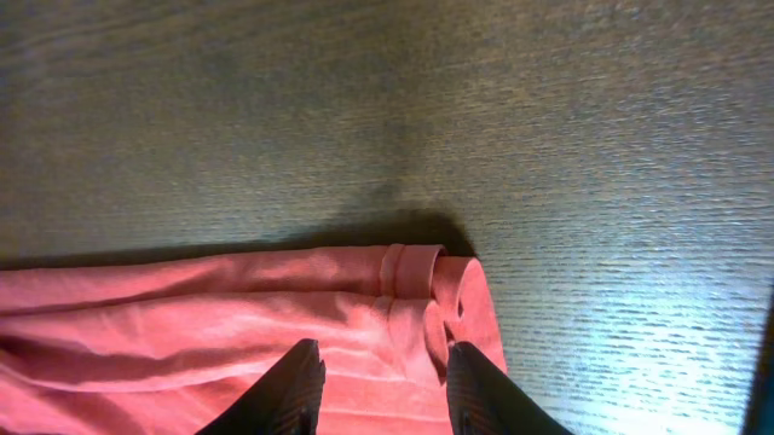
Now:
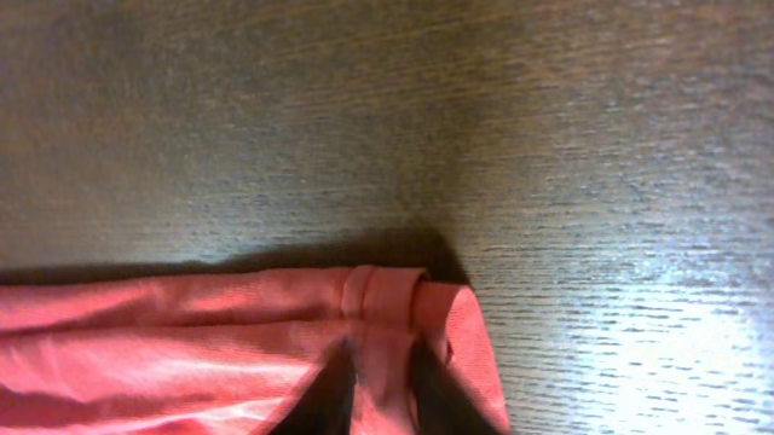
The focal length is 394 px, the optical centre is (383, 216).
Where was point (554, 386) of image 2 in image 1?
[540, 331]
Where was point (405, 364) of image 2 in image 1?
moved
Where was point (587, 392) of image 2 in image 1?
[565, 335]
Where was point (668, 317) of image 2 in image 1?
[620, 271]
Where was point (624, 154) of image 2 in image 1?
[581, 151]
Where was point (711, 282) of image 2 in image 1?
[646, 243]
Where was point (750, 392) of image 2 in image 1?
[682, 328]
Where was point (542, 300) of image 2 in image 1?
[529, 261]
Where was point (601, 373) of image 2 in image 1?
[575, 319]
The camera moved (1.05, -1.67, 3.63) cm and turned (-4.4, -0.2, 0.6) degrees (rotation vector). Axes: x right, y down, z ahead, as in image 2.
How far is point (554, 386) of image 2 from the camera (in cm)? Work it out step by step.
Same point in image 1: (540, 331)
Lens distortion: small
Corrected for the turn = (540, 331) rotated by (4.4, 0.2, -0.6) degrees = (540, 297)
Disparity in y = 297 - 386 = -89 px
Pixels from centre = 297 - 216 = 81 px
Depth = (focal length * move down - pixels from centre * move ahead) / disparity = (394 * (-1.67) - 81 * 3.63) / (-89) = (-657.98 - 294.03) / (-89) = -952.01 / (-89) = 10.7 cm
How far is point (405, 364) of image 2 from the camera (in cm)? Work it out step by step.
Same point in image 1: it moved, so can't triangulate
Depth by eye ≈ 8.9 cm
